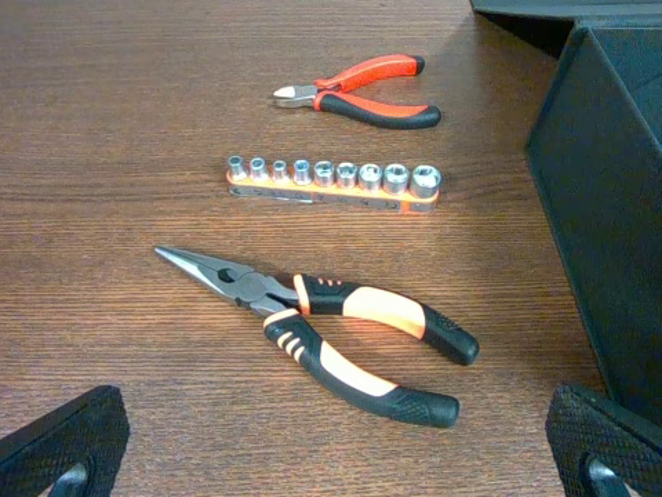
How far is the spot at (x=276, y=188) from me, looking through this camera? 256 millimetres
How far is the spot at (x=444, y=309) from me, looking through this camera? 222 millimetres
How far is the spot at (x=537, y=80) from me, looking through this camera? 320 millimetres
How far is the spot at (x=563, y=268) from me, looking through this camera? 234 millimetres
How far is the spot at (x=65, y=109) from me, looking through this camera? 315 millimetres
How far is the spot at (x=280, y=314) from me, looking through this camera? 206 millimetres
